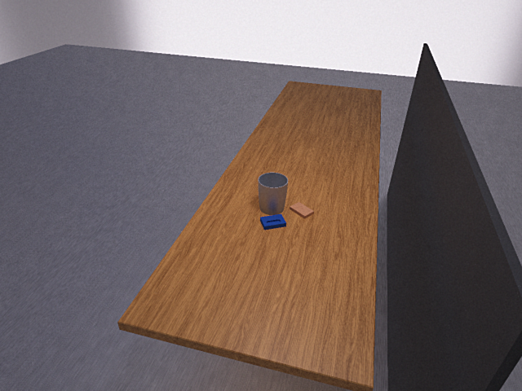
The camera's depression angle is 33 deg.
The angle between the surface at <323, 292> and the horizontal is 0 deg.
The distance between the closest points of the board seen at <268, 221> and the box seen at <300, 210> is 2 in.
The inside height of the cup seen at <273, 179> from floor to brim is 4 in.
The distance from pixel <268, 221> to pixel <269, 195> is 3 in.
